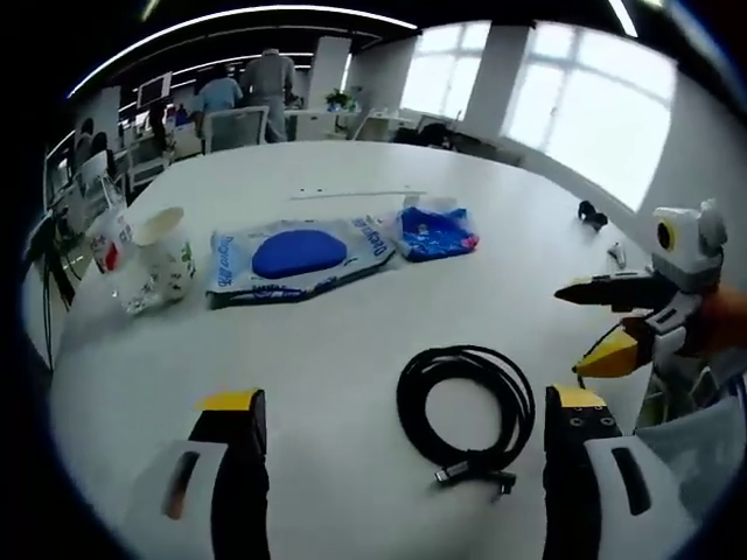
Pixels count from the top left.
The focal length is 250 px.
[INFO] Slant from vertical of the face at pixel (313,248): 87°
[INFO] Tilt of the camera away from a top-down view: 49°
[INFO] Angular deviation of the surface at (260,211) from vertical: 90°
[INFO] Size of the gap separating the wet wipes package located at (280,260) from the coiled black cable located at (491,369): 10.5 cm
